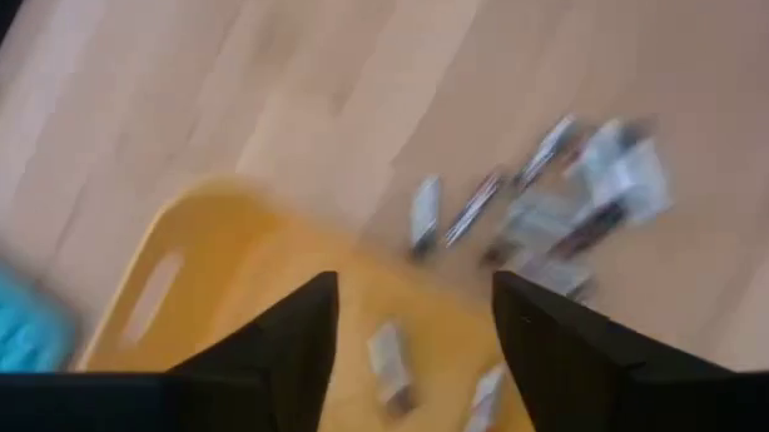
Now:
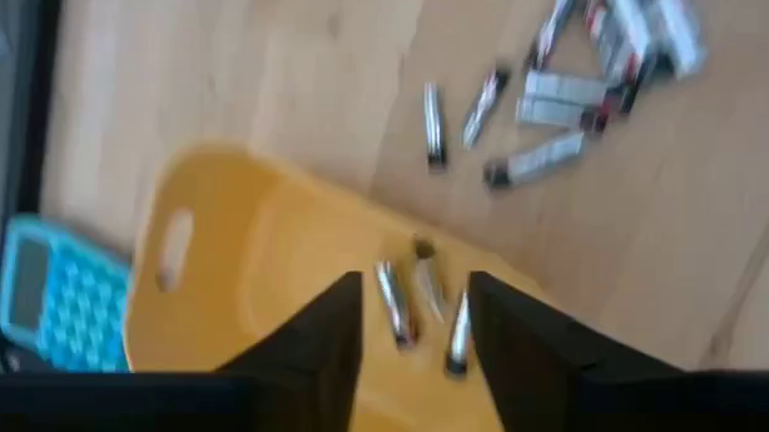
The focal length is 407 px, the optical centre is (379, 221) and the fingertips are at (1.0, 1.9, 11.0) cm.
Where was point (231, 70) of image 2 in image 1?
[220, 115]
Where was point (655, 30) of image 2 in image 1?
[618, 184]
